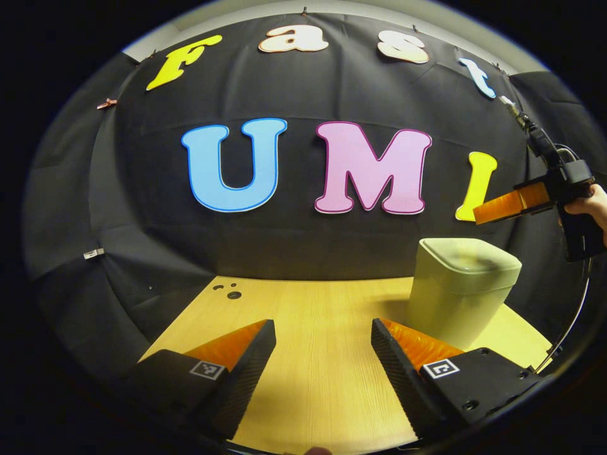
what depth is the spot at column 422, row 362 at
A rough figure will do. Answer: The depth is 0.07 metres.
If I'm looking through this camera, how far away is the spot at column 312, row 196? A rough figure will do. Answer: Looks like 0.56 metres.
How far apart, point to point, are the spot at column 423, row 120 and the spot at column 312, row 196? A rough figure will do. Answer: About 0.45 metres apart.
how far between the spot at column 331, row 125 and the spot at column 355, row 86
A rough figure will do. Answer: Roughly 0.17 metres in a straight line.
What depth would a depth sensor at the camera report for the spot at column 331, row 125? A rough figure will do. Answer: Roughly 0.47 metres.
